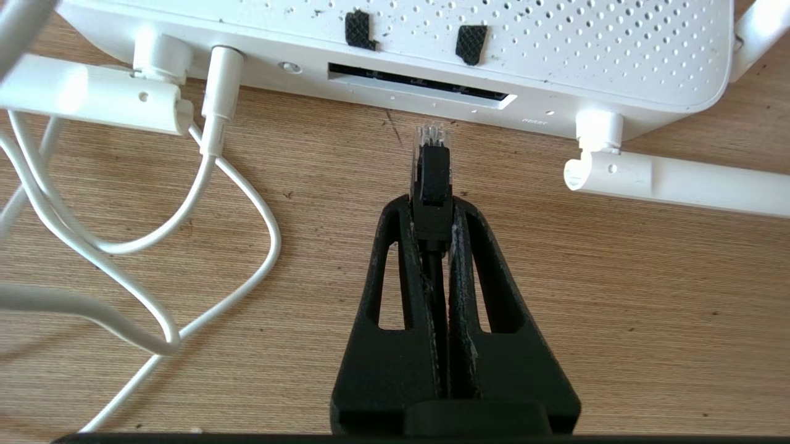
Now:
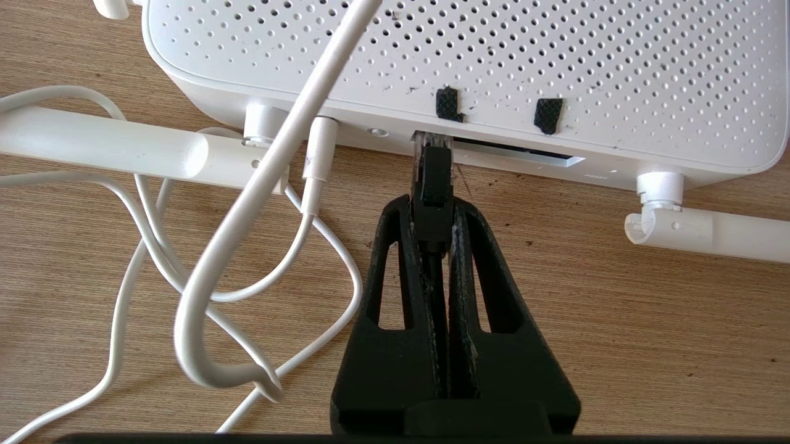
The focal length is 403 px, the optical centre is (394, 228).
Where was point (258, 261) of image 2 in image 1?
[164, 213]
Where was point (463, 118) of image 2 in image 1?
[375, 46]
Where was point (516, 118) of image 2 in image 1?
[435, 46]
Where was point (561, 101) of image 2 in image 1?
[486, 28]
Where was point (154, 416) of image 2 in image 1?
[48, 383]
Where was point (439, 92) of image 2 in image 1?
[349, 16]
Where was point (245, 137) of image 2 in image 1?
[135, 68]
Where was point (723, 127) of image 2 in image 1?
[661, 61]
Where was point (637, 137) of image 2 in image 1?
[569, 70]
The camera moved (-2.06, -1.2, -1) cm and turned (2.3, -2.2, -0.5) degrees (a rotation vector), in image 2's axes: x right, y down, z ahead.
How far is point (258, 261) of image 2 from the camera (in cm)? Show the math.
Match in image 1: (164, 213)
Lens distortion: small
Without the rotation = (164, 213) rotated by (-2.3, 2.2, 0.5) degrees = (184, 227)
Disparity in x = 184 − 258 = -74 px
Pixels from centre = 184 − 394 = -210 px
Depth = (focal length × move right − pixels from centre × move ahead) ÷ disparity = (403 × (-2.06) − (-210) × (-1)) ÷ (-74) = (-830.18 − 210) ÷ (-74) = -1040.18 ÷ (-74) = 14.1 cm
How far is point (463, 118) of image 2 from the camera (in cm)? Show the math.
Match in image 1: (375, 46)
Lens distortion: small
Without the rotation = (375, 46) rotated by (-2.3, 2.2, 0.5) degrees = (392, 65)
Disparity in x = 392 − 463 = -71 px
Pixels from centre = 392 − 394 = -2 px
Depth = (focal length × move right − pixels from centre × move ahead) ÷ disparity = (403 × (-2.06) − (-2) × (-1)) ÷ (-71) = (-830.18 − 2) ÷ (-71) = -832.18 ÷ (-71) = 11.7 cm
